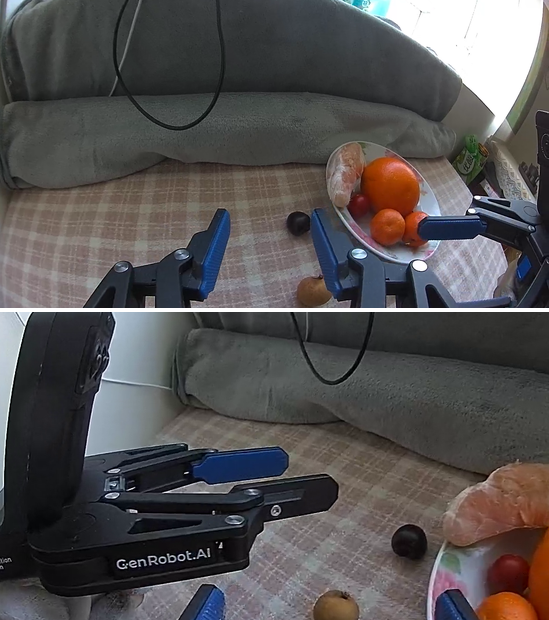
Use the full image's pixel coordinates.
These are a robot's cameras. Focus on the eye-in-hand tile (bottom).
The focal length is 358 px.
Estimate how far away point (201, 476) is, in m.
0.195
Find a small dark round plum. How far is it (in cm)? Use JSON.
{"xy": [407, 542], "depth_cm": 22.4}
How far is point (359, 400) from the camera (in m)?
0.289
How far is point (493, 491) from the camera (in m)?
0.183
